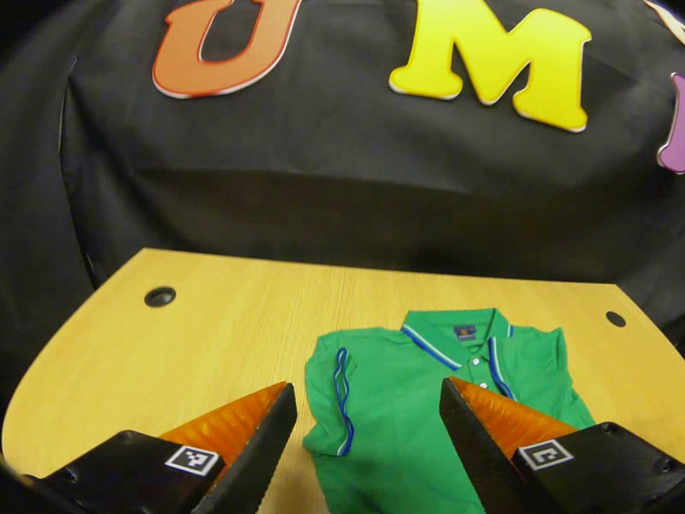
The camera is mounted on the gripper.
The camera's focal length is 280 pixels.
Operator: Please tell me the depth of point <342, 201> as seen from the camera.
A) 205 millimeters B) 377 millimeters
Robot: B)
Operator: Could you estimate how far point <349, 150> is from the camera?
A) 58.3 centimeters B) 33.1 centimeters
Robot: B)
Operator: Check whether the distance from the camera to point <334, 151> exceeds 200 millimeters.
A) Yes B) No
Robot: A)
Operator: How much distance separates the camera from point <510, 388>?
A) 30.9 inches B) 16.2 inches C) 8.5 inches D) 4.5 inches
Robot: C)
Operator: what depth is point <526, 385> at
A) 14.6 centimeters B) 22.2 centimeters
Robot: B)
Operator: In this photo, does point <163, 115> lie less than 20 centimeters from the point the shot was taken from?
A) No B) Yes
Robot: A)
